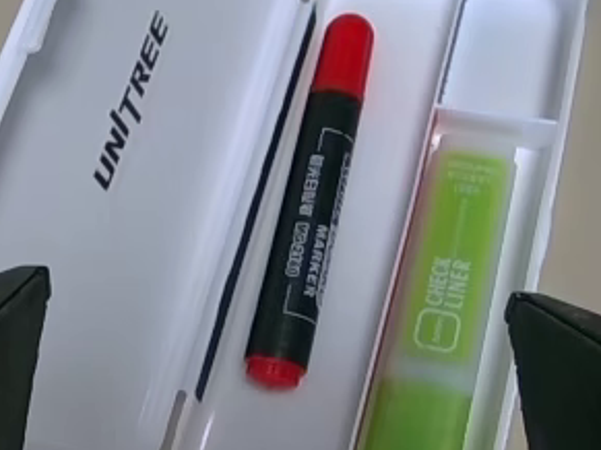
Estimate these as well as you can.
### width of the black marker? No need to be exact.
approximately 17 mm

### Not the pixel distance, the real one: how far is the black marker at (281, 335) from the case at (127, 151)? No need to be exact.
approximately 67 mm

